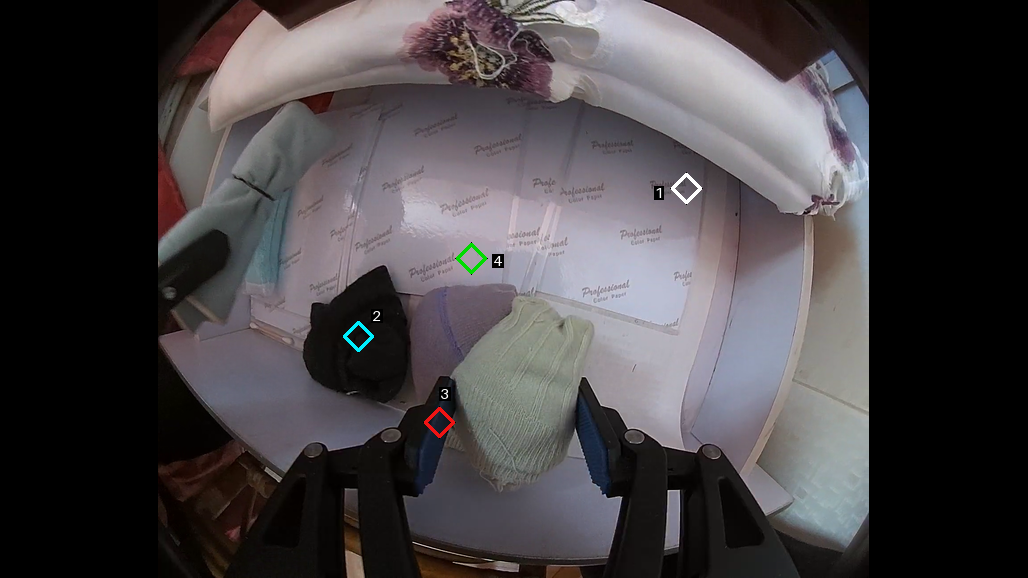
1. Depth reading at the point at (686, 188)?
8.3 inches.
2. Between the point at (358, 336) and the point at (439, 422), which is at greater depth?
The point at (358, 336).
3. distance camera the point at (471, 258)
9.0 inches.
